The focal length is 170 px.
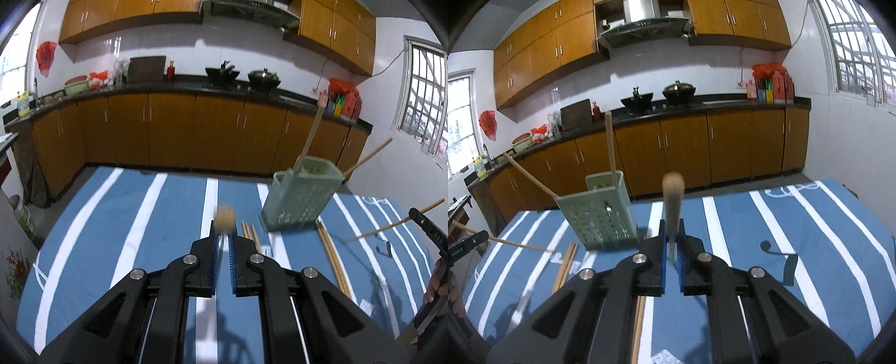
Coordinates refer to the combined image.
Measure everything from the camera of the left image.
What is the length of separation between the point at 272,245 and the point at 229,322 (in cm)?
16.5

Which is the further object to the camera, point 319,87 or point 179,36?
point 319,87

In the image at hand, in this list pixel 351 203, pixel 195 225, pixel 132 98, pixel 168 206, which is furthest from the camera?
pixel 132 98

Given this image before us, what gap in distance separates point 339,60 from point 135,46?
2271 mm

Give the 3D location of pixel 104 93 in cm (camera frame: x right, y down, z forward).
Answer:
(-97.7, -72.3, 103.2)

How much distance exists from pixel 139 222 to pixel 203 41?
1821mm

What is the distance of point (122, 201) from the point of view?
32.5 centimetres

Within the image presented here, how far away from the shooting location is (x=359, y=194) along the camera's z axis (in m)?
1.591

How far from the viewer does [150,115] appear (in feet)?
3.969

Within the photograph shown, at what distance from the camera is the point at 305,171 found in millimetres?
315

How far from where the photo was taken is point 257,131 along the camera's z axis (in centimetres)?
138.7

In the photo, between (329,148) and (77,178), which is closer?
(77,178)

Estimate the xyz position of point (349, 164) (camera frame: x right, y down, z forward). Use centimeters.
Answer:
(148.8, -20.9, 163.7)

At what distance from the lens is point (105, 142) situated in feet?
4.205

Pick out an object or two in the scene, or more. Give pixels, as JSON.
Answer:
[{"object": "chopstick", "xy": [224, 220]}]

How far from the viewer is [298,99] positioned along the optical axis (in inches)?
68.01

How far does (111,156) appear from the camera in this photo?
137.4 centimetres

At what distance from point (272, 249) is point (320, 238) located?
126 millimetres
